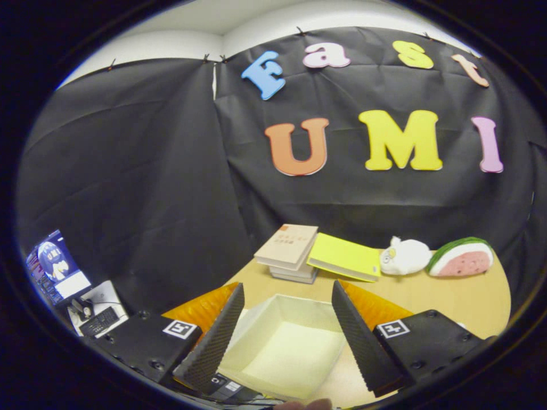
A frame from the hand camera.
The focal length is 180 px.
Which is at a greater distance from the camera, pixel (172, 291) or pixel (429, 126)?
Pixel (172, 291).

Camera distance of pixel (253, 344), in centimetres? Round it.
29 centimeters.

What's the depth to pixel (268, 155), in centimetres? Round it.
89 centimeters.

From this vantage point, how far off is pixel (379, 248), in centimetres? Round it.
73 centimeters.

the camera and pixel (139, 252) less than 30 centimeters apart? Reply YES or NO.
NO.

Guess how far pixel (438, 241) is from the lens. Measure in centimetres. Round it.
57 centimeters.

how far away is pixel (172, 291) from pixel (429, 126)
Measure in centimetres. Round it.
149 centimeters.

